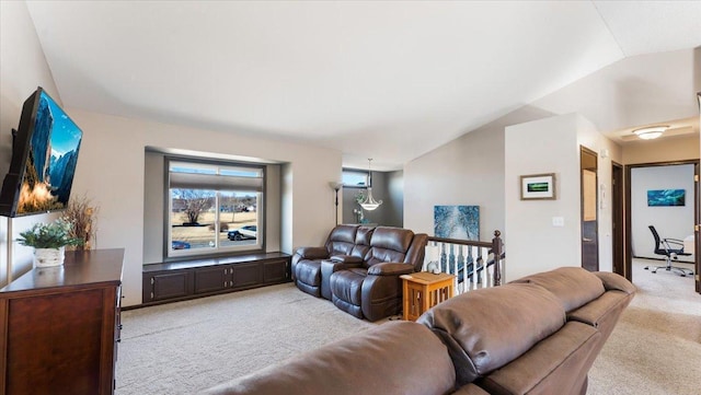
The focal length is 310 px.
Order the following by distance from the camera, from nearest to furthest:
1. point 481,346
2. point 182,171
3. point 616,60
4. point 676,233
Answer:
1. point 481,346
2. point 616,60
3. point 182,171
4. point 676,233

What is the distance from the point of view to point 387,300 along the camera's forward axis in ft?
12.2

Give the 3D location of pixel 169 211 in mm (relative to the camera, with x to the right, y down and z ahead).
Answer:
(-2855, 224, 4883)

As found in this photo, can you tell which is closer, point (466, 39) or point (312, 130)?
point (466, 39)

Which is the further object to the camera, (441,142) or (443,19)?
(441,142)

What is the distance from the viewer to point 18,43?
2064 mm

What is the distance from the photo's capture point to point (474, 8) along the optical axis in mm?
2957

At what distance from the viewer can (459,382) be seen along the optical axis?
83 cm

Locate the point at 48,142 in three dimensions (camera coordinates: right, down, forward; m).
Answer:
(-1.89, -0.34, 1.94)

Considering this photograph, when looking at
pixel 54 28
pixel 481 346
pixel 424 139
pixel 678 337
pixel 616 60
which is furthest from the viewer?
pixel 424 139

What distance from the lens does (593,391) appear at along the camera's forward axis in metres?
2.32

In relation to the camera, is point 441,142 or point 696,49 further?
point 441,142

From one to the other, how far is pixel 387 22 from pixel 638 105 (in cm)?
400

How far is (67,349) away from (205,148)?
3600 millimetres

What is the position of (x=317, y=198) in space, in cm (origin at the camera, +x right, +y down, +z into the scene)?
(-64, 2, 593)

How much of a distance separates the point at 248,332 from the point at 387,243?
7.17ft

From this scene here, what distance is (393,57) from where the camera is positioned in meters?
3.52

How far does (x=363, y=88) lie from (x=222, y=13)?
6.34ft

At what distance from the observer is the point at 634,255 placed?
838 centimetres

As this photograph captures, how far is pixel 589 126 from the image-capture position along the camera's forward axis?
462 cm

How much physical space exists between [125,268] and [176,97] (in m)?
2.29

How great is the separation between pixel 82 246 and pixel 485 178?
21.2ft

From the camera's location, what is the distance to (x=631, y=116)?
4.54m
